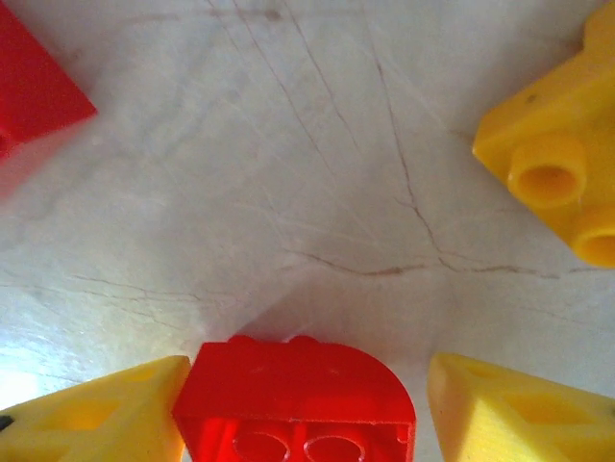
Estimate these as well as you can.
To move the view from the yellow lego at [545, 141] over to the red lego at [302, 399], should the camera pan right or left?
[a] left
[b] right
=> [a] left
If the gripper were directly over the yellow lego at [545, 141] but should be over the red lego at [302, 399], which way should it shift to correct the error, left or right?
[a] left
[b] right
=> [a] left
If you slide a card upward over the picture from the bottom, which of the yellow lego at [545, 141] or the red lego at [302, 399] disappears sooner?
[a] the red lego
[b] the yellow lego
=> [a] the red lego
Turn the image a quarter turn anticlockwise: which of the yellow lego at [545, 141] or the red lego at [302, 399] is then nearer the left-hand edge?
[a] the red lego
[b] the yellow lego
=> [b] the yellow lego
